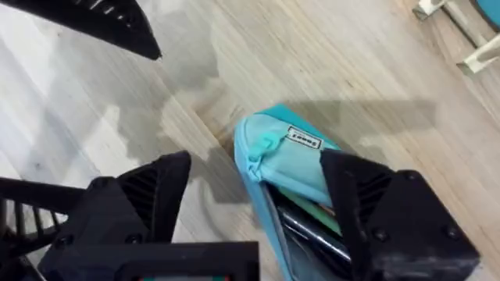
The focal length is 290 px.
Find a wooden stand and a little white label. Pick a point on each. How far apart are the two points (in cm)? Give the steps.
Wooden stand: pixel (485, 55), depth: about 25.3 cm
Little white label: pixel (298, 136), depth: about 25.7 cm
Gap in the image plane: about 18.0 cm
Depth gap = 25.7 - 25.3 = 0.4 cm
Total distance = sqrt(gap in the image plane^2 + depth gap^2) = sqrt(18.0^2 + 0.4^2) = 18.0 cm
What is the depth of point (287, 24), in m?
0.30
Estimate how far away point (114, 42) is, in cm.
18.3
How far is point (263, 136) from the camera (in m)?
0.23
